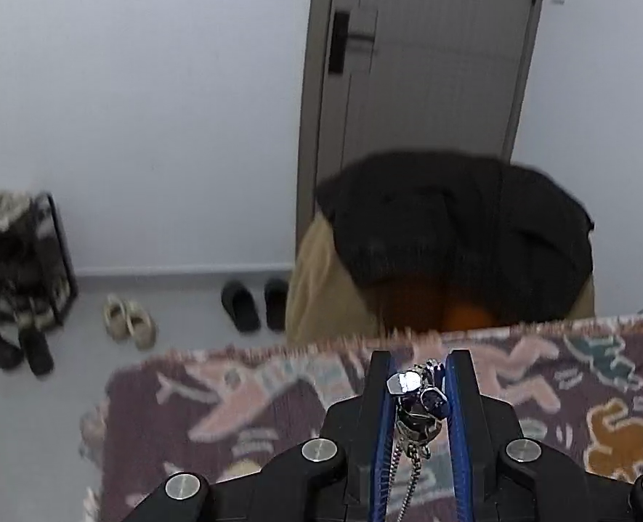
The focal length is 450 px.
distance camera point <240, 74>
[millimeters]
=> About 1469 mm
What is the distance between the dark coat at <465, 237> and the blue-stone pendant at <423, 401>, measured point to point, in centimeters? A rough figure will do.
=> About 63 cm
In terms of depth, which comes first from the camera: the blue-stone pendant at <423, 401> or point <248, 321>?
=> The blue-stone pendant at <423, 401>
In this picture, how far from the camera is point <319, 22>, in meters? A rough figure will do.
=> About 1.40 m
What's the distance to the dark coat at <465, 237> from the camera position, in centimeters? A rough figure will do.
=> About 69 cm
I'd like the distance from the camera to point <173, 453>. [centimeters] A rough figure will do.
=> About 41 cm
